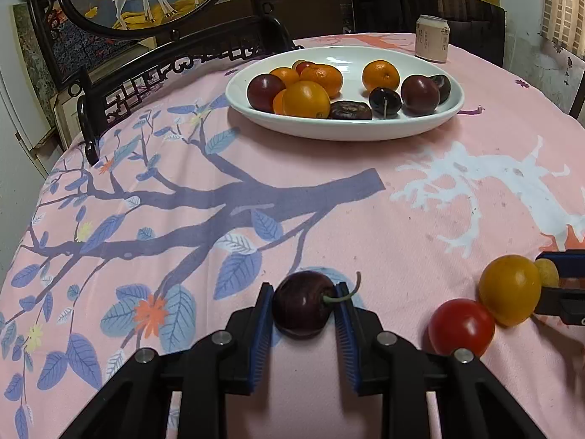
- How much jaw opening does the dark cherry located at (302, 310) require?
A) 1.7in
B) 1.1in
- B) 1.1in
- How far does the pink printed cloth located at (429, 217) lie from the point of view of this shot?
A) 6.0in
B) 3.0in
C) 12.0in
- A) 6.0in
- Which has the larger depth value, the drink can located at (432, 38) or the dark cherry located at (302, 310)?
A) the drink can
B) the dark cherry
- A) the drink can
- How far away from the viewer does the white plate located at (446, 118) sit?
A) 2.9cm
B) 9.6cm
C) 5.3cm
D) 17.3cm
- D) 17.3cm
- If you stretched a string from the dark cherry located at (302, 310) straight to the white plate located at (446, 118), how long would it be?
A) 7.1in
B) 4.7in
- A) 7.1in
